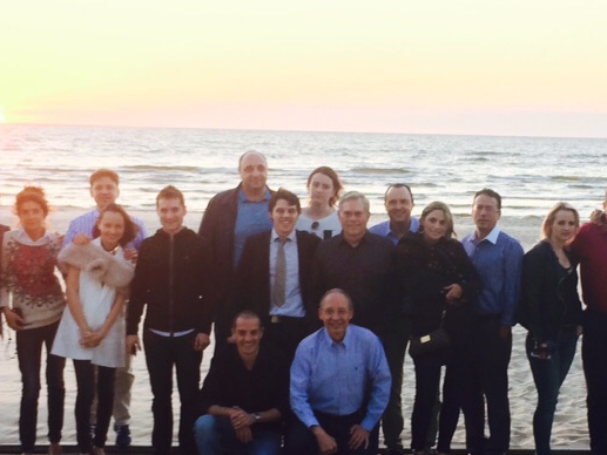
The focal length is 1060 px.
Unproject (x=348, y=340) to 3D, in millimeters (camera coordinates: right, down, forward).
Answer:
(260, 653, 6073)

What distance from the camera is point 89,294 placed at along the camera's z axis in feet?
21.6

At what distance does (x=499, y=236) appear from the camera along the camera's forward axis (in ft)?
21.2

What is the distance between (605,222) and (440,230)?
3.31 ft

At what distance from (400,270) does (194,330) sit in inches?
51.0

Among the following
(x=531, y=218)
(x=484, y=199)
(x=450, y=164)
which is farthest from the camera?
(x=450, y=164)

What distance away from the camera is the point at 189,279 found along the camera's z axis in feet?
21.2

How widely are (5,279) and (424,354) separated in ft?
8.42

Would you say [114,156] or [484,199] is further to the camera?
[114,156]

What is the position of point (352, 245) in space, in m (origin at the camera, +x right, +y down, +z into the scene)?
(0.30, 0.11, 6.37)

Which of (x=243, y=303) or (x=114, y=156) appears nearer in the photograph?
(x=243, y=303)

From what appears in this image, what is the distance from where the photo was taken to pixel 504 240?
21.1ft

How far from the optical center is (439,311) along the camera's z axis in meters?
6.23

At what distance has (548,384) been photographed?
6.29m

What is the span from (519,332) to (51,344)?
6.81 meters

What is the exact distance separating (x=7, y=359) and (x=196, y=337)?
518 centimetres

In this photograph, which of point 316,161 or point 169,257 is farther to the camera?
point 316,161

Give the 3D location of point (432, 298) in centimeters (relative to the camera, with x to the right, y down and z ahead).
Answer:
(77, 42, 623)

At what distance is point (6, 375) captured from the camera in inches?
403

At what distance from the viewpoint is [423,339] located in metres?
6.25

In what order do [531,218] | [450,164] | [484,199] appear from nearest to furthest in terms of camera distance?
[484,199], [531,218], [450,164]

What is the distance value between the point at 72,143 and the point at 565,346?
78.8 m

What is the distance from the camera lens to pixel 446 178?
48598mm
